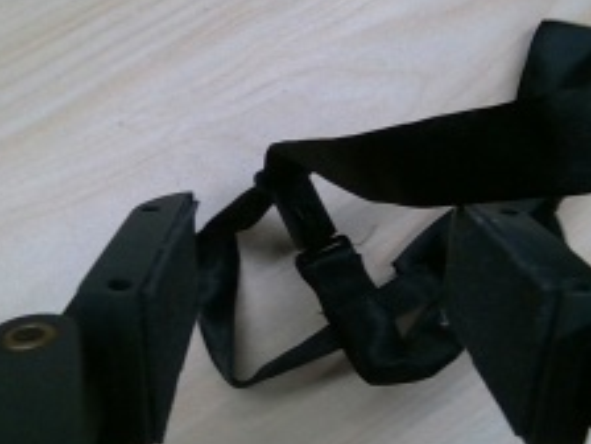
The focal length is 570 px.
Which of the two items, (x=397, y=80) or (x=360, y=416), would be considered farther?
(x=397, y=80)

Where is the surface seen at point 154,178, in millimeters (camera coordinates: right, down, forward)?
(-42, -13, 169)

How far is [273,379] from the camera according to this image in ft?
0.504

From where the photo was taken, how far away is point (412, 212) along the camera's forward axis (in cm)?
16.5

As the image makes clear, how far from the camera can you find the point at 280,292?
0.524ft

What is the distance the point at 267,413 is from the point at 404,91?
0.102 metres

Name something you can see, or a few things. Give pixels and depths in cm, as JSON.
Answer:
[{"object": "small clasp", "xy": [328, 270], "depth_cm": 13.9}]

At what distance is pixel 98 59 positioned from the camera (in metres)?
0.180

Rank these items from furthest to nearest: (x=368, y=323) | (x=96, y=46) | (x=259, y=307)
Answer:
1. (x=96, y=46)
2. (x=259, y=307)
3. (x=368, y=323)

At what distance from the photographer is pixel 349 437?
0.490 ft

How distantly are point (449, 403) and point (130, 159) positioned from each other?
11.4 centimetres

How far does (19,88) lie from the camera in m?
0.178

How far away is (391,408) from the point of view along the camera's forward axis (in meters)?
0.151

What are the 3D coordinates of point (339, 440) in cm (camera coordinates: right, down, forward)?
(1.1, 5.8, 14.9)

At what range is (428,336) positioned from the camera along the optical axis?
0.137 metres

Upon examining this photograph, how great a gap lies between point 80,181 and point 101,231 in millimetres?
17

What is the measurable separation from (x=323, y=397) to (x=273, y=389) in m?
0.014

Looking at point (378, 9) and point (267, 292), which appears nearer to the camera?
point (267, 292)
